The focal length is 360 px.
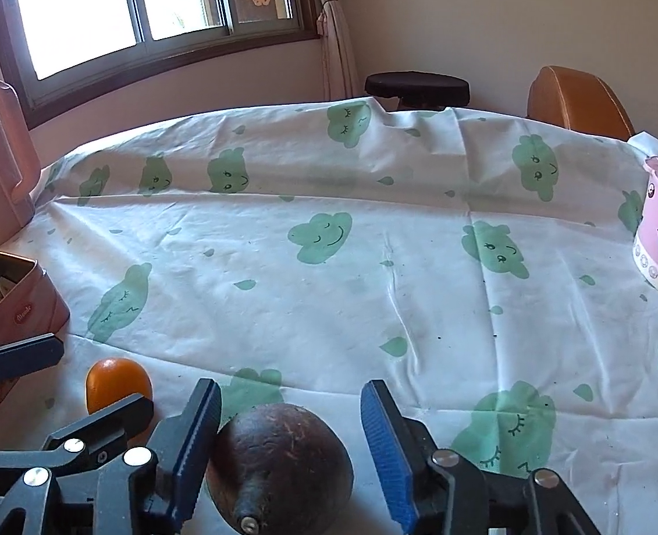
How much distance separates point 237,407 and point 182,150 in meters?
0.288

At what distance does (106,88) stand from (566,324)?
1.404 metres

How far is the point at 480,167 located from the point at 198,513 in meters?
0.303

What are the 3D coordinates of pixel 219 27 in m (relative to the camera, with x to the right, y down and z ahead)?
(-0.491, -1.196, 1.406)

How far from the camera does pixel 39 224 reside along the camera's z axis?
336 mm

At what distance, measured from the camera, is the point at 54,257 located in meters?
0.272

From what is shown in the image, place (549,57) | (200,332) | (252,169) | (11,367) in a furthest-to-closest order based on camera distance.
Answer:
(549,57) → (252,169) → (200,332) → (11,367)

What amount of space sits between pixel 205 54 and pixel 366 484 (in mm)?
1668

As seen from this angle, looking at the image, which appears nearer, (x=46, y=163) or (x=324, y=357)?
(x=324, y=357)

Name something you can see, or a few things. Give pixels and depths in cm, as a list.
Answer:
- brown round fruit [278, 474]: 8.1 cm

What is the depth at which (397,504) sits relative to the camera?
0.231ft

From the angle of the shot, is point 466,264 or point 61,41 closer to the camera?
point 466,264

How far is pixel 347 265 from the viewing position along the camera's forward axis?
0.739 ft

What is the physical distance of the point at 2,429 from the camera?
5.02 inches

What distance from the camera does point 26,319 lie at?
0.168m

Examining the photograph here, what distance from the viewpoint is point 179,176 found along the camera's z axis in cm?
33.9

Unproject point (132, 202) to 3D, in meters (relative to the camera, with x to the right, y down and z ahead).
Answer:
(-0.200, -0.071, 0.326)

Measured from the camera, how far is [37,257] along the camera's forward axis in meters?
0.275
